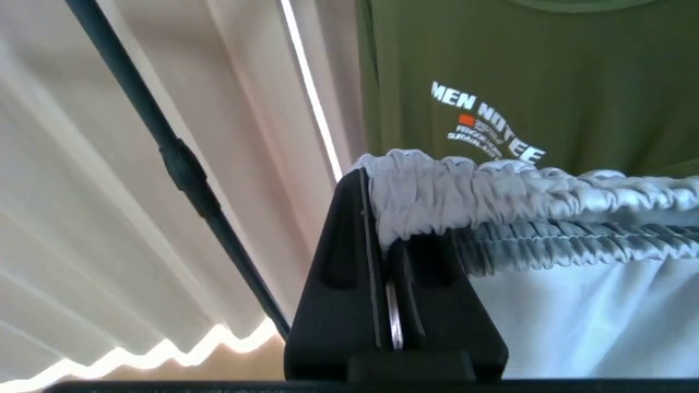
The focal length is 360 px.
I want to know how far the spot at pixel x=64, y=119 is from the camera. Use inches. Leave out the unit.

20.6

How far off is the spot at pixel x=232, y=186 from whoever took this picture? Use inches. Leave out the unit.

25.2

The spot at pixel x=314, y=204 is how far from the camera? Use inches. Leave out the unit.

26.7

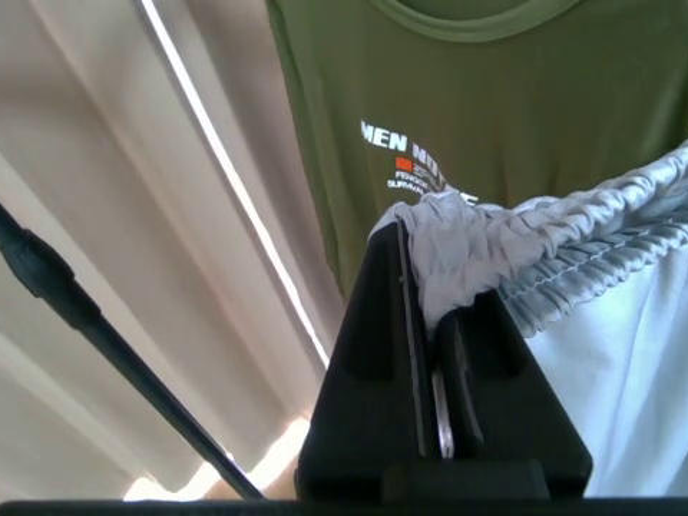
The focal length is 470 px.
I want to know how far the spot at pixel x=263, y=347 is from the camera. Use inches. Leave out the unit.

31.7

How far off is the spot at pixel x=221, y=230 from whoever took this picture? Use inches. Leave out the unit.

24.6

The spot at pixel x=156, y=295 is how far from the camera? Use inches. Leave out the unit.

26.6

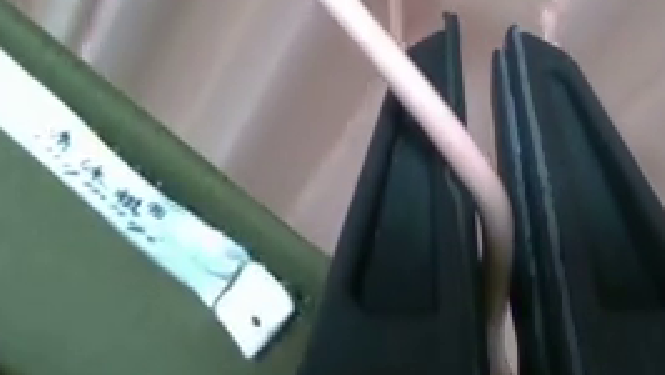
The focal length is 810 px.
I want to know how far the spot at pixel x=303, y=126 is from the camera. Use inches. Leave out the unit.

29.3

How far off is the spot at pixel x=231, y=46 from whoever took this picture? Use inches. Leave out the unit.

28.5

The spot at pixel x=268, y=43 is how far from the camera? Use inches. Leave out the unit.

27.7

